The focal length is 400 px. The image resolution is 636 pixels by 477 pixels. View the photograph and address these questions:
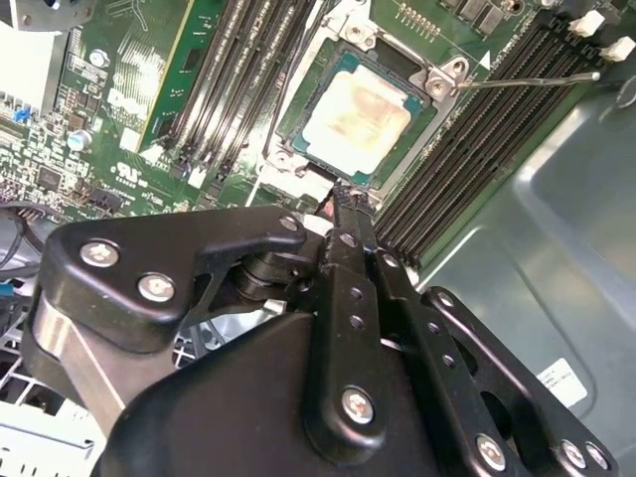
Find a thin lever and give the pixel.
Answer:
(527, 81)

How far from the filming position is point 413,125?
0.201 metres

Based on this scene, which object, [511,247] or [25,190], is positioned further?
[25,190]

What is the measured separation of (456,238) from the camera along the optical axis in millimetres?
236

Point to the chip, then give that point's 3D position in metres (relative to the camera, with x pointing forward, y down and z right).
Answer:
[355, 111], at (0.190, -0.060, 0.019)

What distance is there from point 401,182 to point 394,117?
4.0 cm

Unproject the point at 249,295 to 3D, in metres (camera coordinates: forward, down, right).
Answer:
(0.109, 0.016, -0.018)

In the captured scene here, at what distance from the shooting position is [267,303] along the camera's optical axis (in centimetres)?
11.2

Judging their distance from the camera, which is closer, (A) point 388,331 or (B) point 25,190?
(A) point 388,331

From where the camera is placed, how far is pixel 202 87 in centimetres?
18.8

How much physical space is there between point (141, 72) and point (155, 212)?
7.8cm

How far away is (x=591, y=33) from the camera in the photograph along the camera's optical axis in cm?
16.0

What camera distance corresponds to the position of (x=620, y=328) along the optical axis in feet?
0.439

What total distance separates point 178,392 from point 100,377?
15 millimetres

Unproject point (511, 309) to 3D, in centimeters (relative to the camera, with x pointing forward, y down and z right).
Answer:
(18.0, 3.3, 8.9)

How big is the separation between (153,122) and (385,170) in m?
0.117

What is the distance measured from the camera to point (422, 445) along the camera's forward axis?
6.9cm

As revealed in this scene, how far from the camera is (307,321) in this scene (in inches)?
3.32

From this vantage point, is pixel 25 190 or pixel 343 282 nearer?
pixel 343 282
